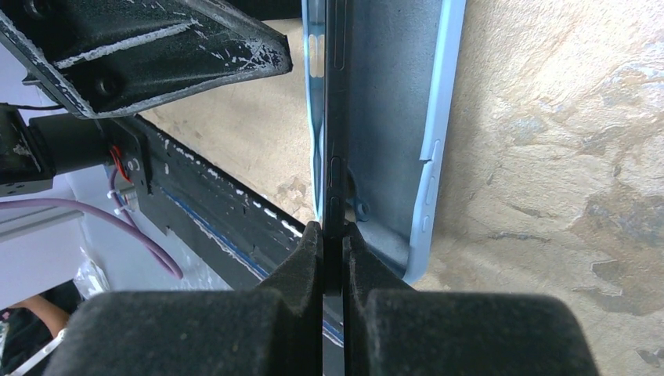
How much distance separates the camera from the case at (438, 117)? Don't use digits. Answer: One hundred twenty-six millimetres.
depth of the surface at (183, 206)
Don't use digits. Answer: Three hundred thirty-two millimetres.
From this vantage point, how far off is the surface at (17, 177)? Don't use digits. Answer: Three hundred six millimetres.
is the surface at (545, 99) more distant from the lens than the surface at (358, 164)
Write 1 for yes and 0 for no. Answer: 0
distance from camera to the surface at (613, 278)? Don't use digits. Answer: One hundred nineteen millimetres.
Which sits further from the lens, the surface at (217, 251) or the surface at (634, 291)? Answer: The surface at (217, 251).
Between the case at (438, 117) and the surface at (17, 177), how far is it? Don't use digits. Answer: Three hundred seventy-six millimetres.
